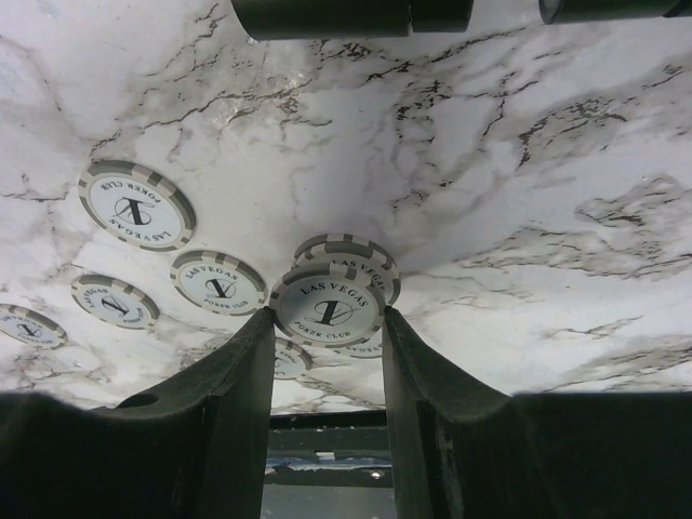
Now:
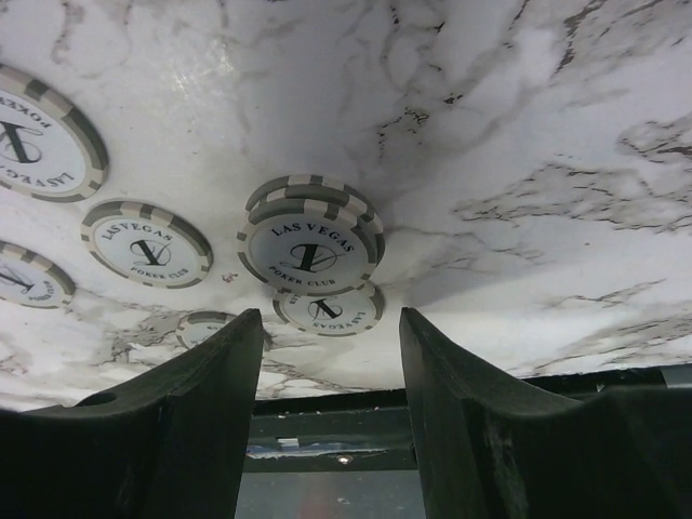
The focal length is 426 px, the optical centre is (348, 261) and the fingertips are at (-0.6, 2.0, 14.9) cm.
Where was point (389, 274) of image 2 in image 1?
[408, 307]
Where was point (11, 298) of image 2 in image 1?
[110, 321]
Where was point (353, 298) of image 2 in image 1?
[377, 326]
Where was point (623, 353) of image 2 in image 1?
[620, 380]
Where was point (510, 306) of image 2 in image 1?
[512, 336]
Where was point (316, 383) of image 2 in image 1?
[349, 399]
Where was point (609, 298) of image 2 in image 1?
[596, 332]
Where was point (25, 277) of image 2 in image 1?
[123, 304]
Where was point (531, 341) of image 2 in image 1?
[534, 367]
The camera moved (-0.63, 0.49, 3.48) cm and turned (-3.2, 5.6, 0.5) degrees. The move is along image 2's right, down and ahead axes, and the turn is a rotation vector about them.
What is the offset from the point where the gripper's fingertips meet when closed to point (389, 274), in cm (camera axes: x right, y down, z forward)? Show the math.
Same point in image 1: (408, 307)
Lens distortion: small
Without the rotation = (408, 307) rotated by (3.2, -5.6, -0.5) degrees = (366, 282)
Parallax in x = 366 - 389 = -23 px
Pixels from centre = 366 - 348 = 18 px
Depth = (focal length * move right - pixels from centre * move ahead) / parallax = (426 * (-0.63) - 18 * 3.48) / (-23) = (-268.38 - 62.64) / (-23) = -331.02 / (-23) = 14.4 cm
Right of the camera = (x - centre x) * depth / focal length = (389 - 348) * 14.4 / 426 = 1.4 cm
Down from the camera = (y - centre y) * depth / focal length = (274 - 261) * 14.4 / 426 = 0.4 cm
From the fingertips = (right, down, depth) - fingertips = (1.4, 0.4, 14.4) - (-0.6, 2.0, 14.9) = (2.0, -1.6, -0.5) cm
Between the fingers? maybe
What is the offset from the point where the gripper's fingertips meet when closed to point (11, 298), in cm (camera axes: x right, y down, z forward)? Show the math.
Same point in image 1: (110, 321)
Lens distortion: small
Without the rotation = (110, 321) rotated by (3.2, -5.6, -0.5) degrees = (54, 302)
Parallax in x = 54 - 11 = 43 px
Pixels from centre = 54 - 348 = -294 px
Depth = (focal length * move right - pixels from centre * move ahead) / parallax = (426 * (-0.63) - (-294) * 3.48) / 43 = (-268.38 - (-1023.12)) / 43 = 754.74 / 43 = 17.6 cm
Right of the camera ~ -14.2 cm
Down from the camera ~ 1.6 cm
From the fingertips = (right, down, depth) - fingertips = (-14.2, 1.6, 17.6) - (-0.6, 2.0, 14.9) = (-13.6, -0.4, 2.7) cm
Between the fingers? no
